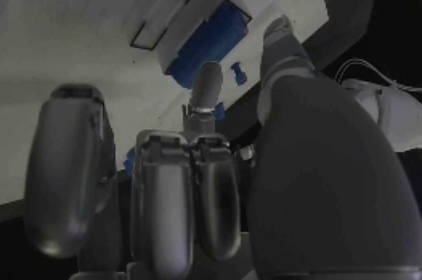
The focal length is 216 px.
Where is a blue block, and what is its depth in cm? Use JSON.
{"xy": [209, 42], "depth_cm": 14.8}
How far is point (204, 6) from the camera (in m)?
0.150
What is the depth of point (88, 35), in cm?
10.9
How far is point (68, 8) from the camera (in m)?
0.087
